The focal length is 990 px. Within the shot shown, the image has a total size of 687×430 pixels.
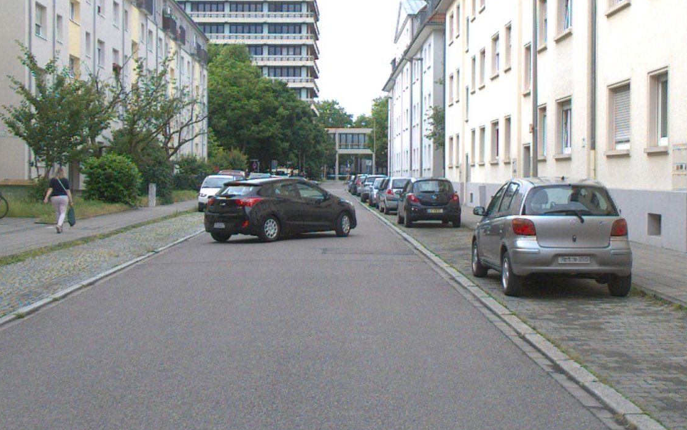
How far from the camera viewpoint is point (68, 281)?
50.0 ft

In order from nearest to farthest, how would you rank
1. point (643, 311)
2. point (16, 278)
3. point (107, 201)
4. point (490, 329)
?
point (490, 329), point (643, 311), point (16, 278), point (107, 201)

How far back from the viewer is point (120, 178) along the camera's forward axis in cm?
3885

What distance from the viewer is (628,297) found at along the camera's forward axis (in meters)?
12.9

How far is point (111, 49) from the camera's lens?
5885 centimetres

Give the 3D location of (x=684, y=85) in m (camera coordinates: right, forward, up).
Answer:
(6.19, 17.86, 2.24)

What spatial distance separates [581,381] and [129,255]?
13.7 metres

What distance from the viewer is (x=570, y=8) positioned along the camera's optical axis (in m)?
26.3

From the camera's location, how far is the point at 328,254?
19.1m

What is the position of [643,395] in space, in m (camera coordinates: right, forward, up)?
(2.15, 7.14, -1.24)

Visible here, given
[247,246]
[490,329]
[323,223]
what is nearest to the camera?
[490,329]

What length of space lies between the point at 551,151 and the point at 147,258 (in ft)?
42.8

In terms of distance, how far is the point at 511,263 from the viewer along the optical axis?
1288 cm

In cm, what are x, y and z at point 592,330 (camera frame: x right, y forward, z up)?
(254, 1013, -112)

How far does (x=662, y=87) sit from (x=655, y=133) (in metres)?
0.89

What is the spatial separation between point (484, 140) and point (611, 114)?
19377mm

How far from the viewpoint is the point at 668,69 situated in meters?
18.7

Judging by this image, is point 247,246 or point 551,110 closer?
point 247,246

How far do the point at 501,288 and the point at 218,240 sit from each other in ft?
36.2

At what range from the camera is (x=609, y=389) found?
284 inches

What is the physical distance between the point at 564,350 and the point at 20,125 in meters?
37.2

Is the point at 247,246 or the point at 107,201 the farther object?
the point at 107,201

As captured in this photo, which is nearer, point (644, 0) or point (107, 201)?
point (644, 0)
